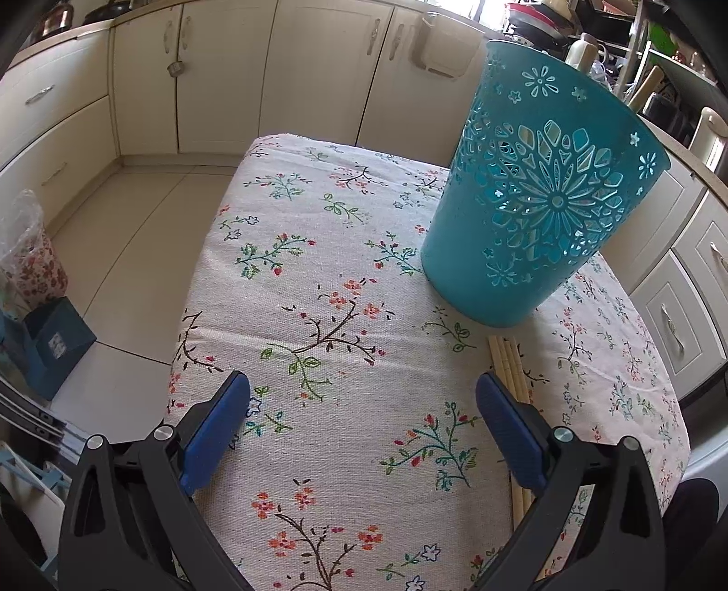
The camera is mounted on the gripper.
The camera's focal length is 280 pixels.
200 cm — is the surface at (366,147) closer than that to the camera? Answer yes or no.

yes

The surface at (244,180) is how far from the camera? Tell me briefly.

Somewhere near 20.9 cm.

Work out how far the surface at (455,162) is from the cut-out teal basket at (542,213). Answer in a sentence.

I get 6.4 cm.

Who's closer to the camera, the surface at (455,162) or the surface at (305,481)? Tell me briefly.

the surface at (305,481)

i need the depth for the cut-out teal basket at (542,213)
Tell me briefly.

Somewhere near 10.8 cm.

